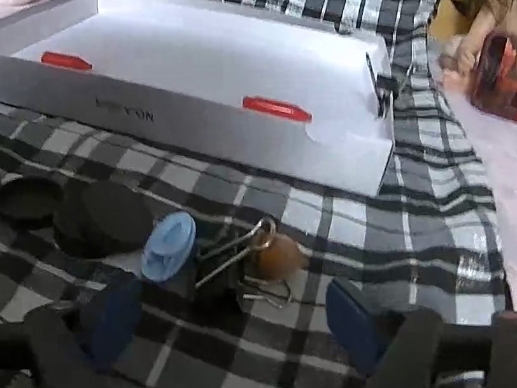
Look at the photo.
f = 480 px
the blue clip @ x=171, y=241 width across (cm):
1.9
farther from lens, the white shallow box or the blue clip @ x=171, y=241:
white shallow box
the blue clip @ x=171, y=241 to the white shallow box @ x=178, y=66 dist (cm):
20.9
